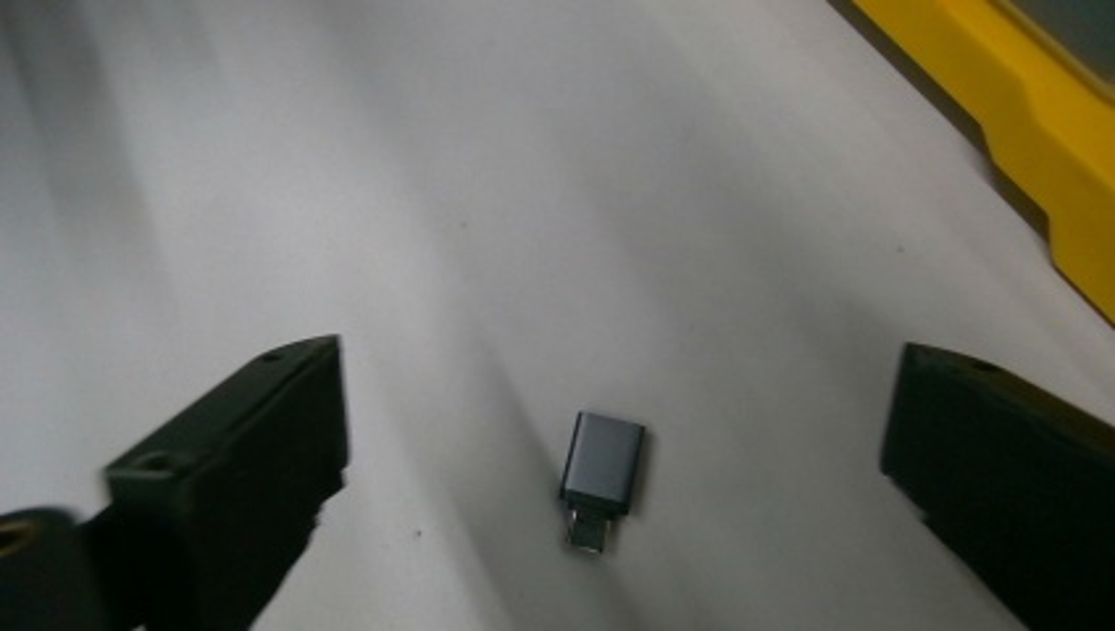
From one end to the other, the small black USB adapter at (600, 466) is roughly 3 cm.
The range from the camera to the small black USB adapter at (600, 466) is 12 cm.
